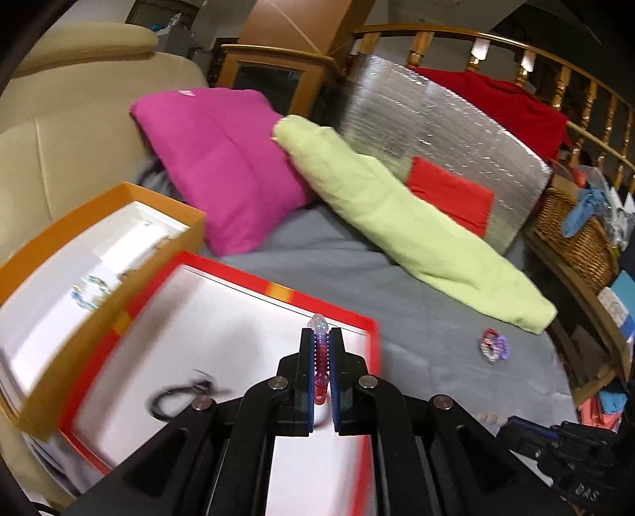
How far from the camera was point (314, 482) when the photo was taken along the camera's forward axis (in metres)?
0.15

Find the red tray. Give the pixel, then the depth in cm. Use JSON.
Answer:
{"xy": [318, 307], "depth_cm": 29.0}

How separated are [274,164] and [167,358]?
1.179 feet

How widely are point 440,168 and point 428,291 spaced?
26.54 inches

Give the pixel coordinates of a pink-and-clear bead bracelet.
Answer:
[319,357]

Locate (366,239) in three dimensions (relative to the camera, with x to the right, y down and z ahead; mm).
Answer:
(106, -73, 513)

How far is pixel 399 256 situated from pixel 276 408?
44.5 cm

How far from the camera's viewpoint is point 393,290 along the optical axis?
41.9 cm

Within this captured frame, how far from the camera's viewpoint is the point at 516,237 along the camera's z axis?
92.1 cm

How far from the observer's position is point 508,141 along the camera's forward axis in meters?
0.69

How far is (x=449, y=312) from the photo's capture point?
431mm

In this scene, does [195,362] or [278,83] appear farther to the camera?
[278,83]

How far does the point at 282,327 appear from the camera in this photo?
10.76 inches

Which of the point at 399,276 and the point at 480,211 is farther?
the point at 480,211

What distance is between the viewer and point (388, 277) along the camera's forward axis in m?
0.45

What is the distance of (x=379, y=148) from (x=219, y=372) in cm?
100.7

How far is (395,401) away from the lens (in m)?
0.07

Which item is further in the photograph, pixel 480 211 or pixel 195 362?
pixel 480 211

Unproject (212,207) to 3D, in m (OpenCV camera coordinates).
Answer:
(-0.155, -0.097, 0.331)
